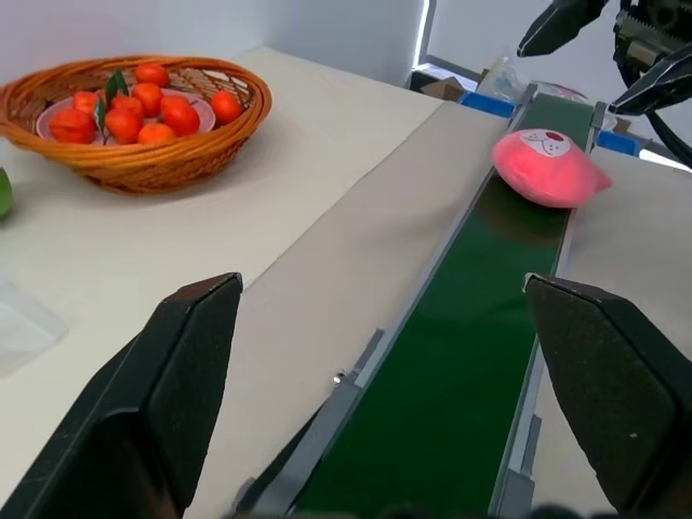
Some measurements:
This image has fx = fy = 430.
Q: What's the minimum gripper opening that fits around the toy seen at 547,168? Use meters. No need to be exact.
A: 0.06 m wide.
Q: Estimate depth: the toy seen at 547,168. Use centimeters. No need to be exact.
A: It's roughly 36 cm from the lens.
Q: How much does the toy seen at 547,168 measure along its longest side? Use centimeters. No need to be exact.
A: Approximately 9 cm.
